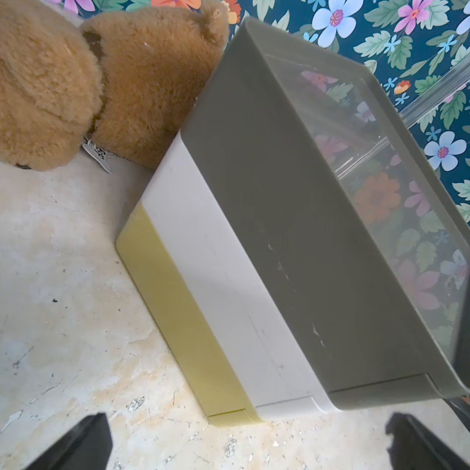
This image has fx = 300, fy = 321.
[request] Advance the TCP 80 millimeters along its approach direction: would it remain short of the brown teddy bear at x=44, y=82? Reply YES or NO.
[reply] YES.
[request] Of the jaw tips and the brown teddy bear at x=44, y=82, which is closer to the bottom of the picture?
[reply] The jaw tips.
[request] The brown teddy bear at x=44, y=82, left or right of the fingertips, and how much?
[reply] 14.1 centimeters to the left.
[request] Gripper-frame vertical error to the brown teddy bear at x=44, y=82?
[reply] 9.9 centimeters up.
